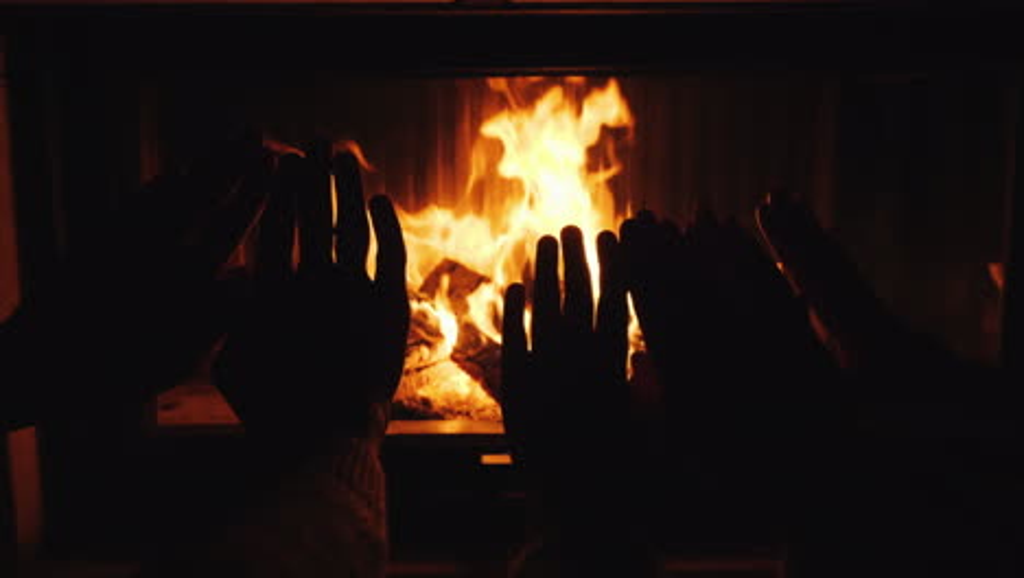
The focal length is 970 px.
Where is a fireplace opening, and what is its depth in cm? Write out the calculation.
Pixel: (624, 165)
Edges: (165, 165), (1005, 178)
Apparent size = √((1005 - 165)² + (178 - 165)²) = 840 px
True size ≈ 82.0 cm
Distance = focal length × true size / apparent size = 970 × 82.0 / 840 = 94.7 cm
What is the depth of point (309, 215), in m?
0.492
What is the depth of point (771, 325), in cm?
46.5
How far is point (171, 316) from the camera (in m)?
0.479
